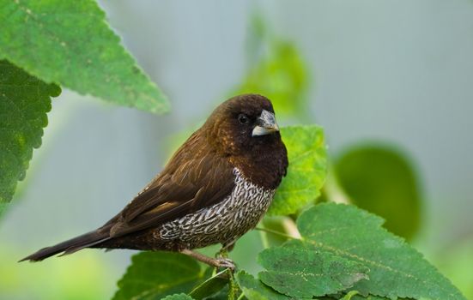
In this image, the depth of the brown bird at pixel 201,189 is roughly 40.1 centimetres.
The picture puts the green leaf at pixel 382,185 at a depth of 54.1 centimetres.
Comparing how far pixel 278,175 and pixel 366,184 are from the camera, the farther is pixel 366,184.
Pixel 28,25 sits 28.2 centimetres from the camera.
